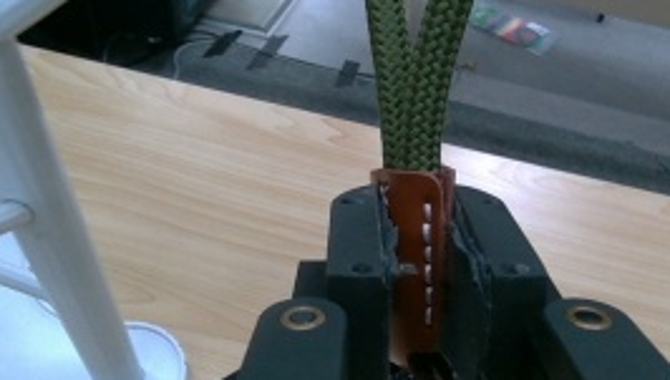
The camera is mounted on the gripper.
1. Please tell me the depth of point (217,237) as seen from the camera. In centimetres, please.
It's roughly 33.0 cm from the lens.
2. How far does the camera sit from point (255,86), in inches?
It's 59.7 in away.
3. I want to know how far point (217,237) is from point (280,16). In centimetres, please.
~157.8 cm
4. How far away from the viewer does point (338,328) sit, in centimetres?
The camera is 6.9 cm from point (338,328).
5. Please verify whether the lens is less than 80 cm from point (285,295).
yep
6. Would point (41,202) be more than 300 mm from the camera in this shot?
nope
